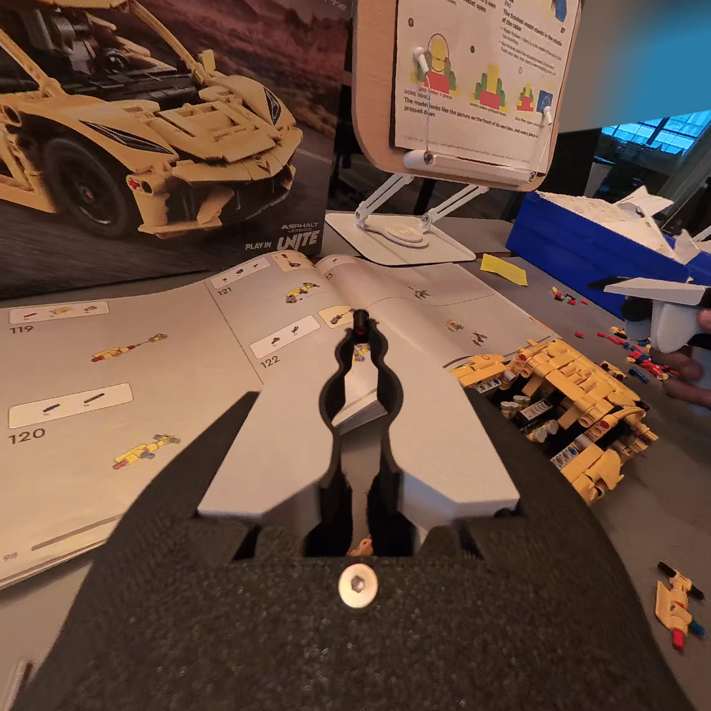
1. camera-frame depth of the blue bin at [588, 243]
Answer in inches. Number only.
20.0
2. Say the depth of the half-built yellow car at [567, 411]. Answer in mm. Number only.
219
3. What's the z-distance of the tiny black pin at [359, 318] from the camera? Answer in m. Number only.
0.138
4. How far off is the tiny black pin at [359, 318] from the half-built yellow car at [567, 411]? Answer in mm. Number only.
174
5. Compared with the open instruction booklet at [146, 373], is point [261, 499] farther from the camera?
No
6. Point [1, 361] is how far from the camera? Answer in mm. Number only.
206
